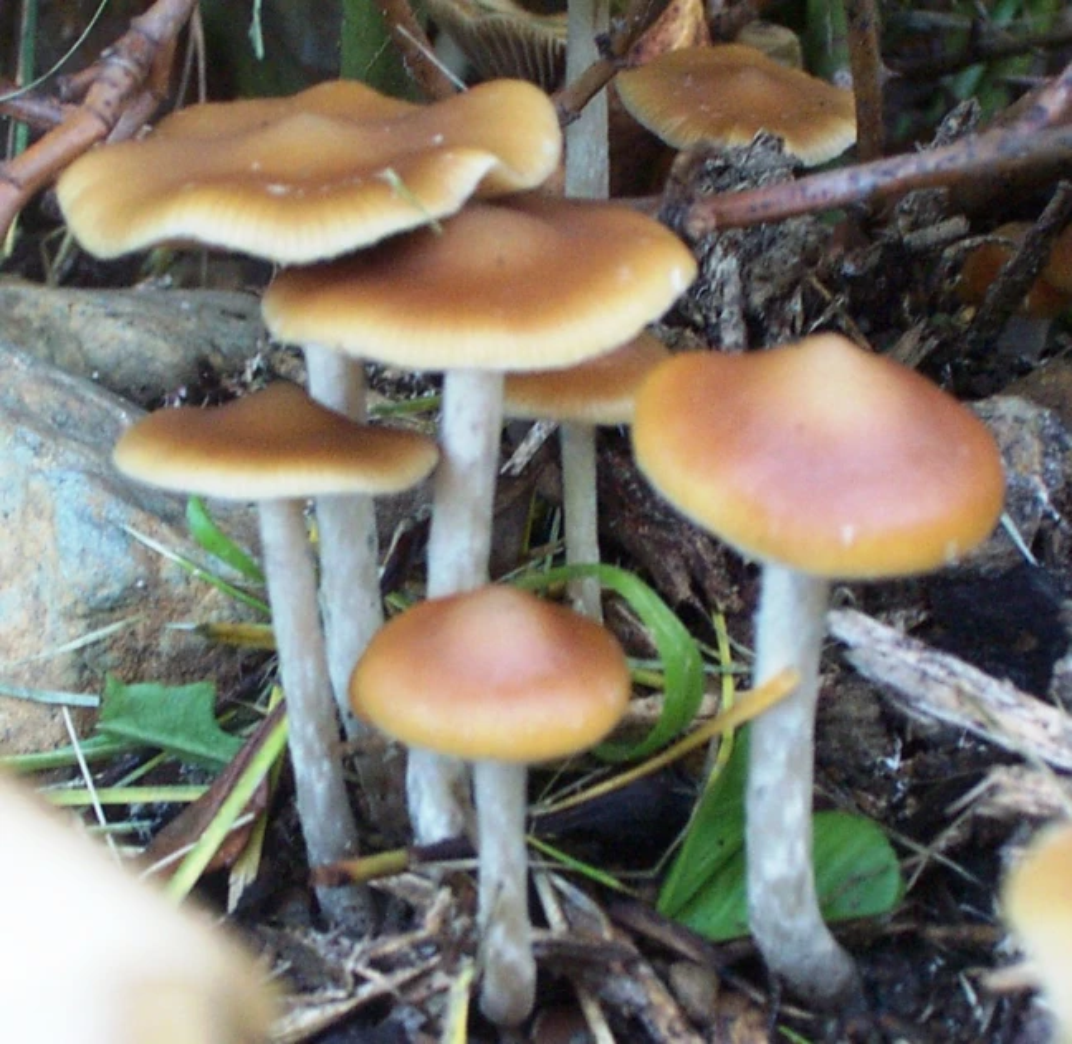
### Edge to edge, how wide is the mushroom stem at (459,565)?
0.6 cm

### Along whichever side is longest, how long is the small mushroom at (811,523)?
5.8 cm

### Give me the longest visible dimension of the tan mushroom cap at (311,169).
4.8 cm

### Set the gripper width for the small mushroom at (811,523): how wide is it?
3.0 cm

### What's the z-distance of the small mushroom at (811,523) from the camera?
15.1 cm

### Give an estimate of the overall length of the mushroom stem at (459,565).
5.0 cm

